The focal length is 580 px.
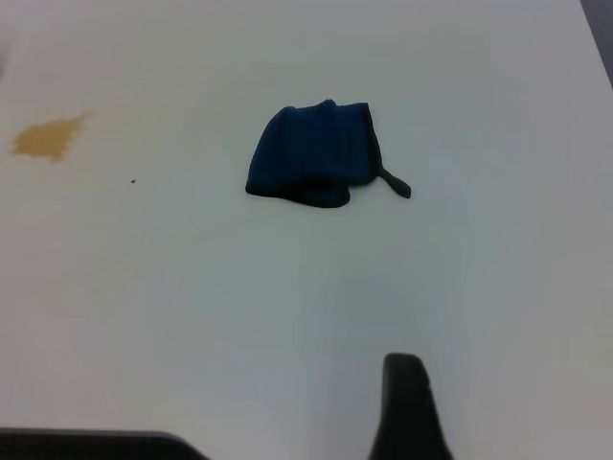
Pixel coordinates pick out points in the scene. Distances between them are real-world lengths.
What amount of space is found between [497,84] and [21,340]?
55.3 centimetres

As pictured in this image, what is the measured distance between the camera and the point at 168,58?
68.6 centimetres

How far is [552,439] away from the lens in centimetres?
45.7

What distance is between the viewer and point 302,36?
70.8 centimetres

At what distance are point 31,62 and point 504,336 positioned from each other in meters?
0.593

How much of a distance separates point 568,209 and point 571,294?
95 mm

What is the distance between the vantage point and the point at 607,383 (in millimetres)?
480

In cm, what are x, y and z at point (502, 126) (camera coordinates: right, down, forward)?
(21.6, -11.6, 63.0)

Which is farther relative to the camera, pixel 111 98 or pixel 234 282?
pixel 111 98

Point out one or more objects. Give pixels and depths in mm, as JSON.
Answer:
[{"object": "blue rag", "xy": [312, 153], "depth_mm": 595}]

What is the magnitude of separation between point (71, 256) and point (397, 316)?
303mm

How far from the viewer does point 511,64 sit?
68.1cm

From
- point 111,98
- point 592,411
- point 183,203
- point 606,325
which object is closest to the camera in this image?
point 592,411

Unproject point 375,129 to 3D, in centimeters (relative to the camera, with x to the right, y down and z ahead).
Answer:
(8.0, -11.3, 62.8)

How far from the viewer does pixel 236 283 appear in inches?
20.87

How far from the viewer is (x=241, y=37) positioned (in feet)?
2.317

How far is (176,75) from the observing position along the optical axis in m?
0.671

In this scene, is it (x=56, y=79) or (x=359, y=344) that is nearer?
(x=359, y=344)
